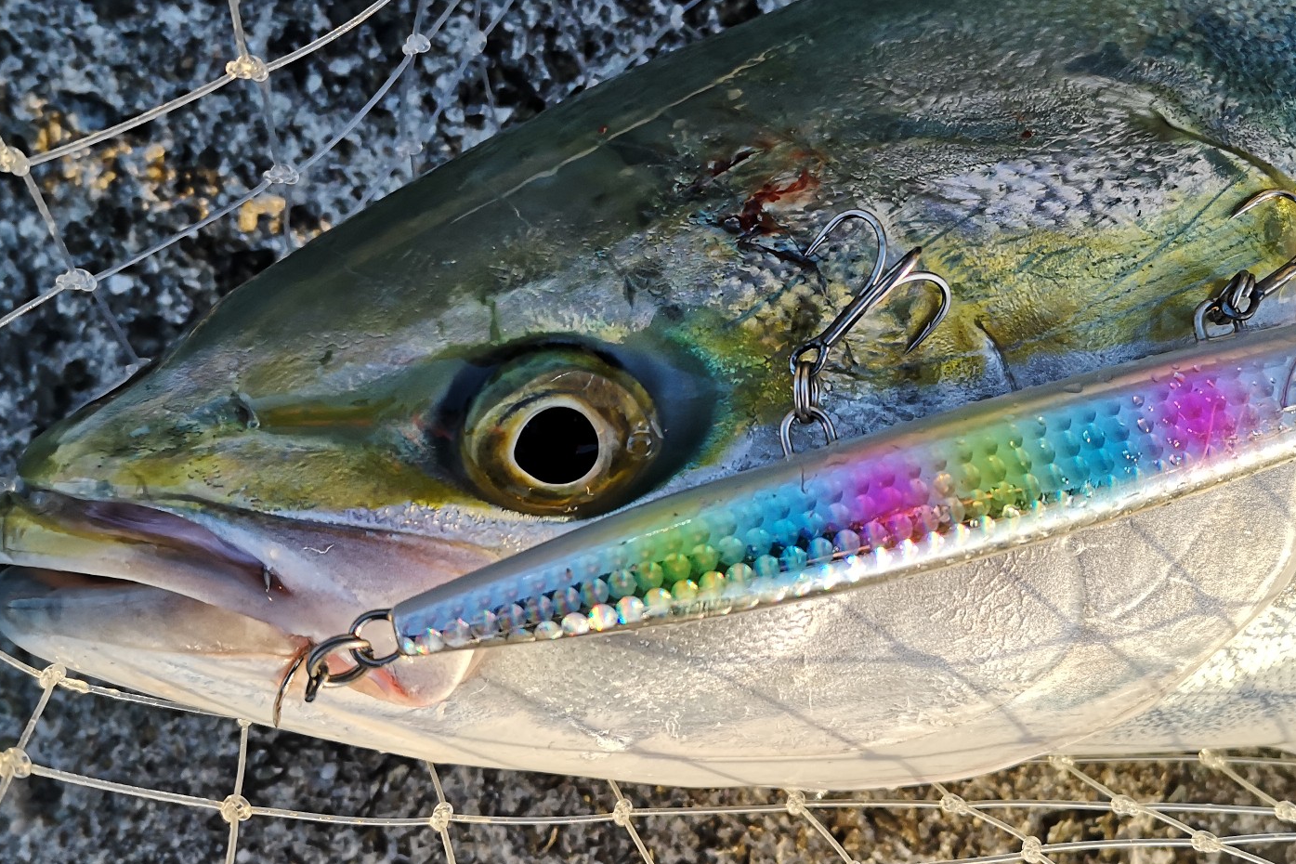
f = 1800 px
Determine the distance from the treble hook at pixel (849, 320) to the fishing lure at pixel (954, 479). 0.9 in.
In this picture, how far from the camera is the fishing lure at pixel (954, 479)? 7.7 in.
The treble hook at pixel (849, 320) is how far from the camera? 8.2 in.
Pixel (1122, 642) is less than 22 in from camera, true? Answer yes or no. Yes.
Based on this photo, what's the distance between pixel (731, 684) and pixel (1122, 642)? 2.0 in.
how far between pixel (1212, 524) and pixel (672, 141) 3.2 in.
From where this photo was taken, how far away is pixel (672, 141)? 8.8 in.
